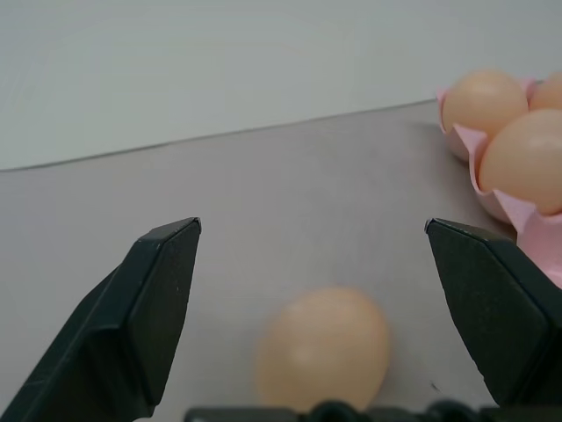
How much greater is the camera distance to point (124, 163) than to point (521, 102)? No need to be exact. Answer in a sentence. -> Compared with point (521, 102), point (124, 163) is farther from the lens by 4 centimetres.
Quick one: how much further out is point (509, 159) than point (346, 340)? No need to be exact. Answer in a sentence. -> Seen from the camera, point (509, 159) lies further off than point (346, 340) by about 4 centimetres.
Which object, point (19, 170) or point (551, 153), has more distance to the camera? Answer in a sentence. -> Of point (19, 170) and point (551, 153), the more distant from the viewpoint is point (19, 170).
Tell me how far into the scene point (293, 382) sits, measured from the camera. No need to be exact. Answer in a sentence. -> Point (293, 382) lies at roughly 10 centimetres from the camera.
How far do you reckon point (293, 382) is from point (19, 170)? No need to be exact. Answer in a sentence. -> Taking depth into account, point (293, 382) and point (19, 170) are 21 centimetres apart.
